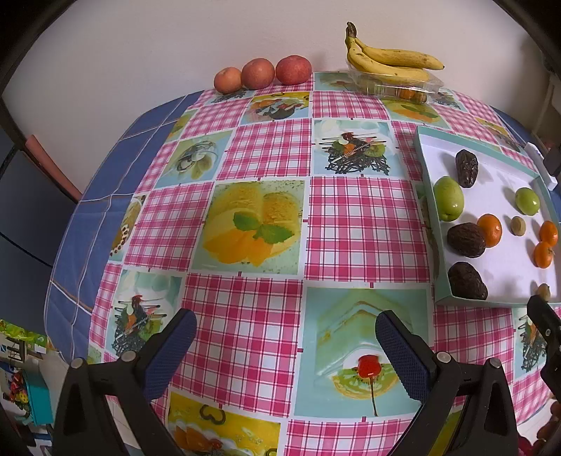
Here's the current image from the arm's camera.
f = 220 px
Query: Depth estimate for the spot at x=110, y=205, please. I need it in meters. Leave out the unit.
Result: 0.301
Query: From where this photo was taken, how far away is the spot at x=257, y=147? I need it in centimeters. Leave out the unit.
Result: 28.0
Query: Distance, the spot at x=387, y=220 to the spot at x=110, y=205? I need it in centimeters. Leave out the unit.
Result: 44.3
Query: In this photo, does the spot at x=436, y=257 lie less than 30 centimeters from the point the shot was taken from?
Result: yes
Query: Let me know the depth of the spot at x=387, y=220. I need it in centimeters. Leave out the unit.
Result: 20.1
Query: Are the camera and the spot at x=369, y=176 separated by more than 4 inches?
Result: yes
